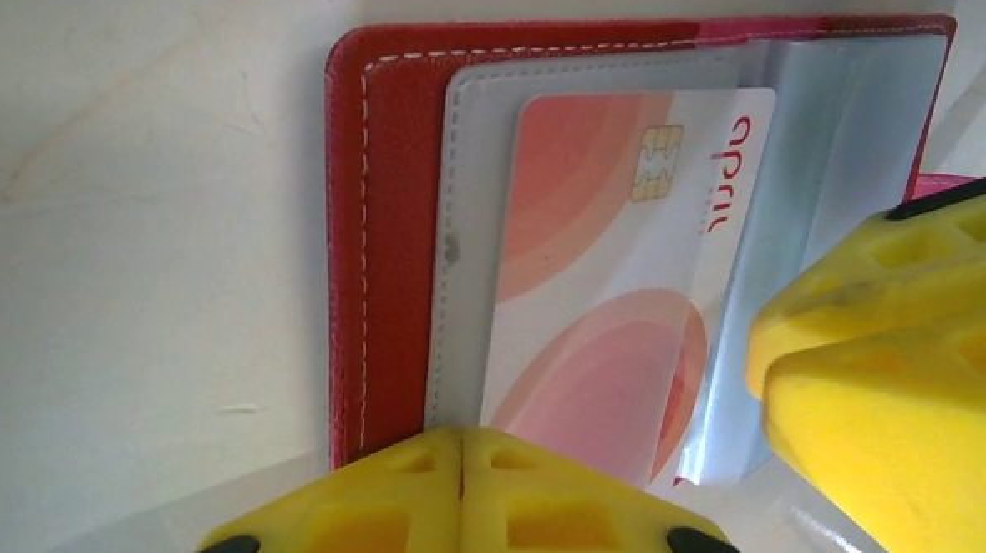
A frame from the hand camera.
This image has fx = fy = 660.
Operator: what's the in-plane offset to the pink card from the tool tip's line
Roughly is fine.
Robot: 24 mm to the right / 35 mm up
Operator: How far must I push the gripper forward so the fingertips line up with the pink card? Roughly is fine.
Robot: 19 mm
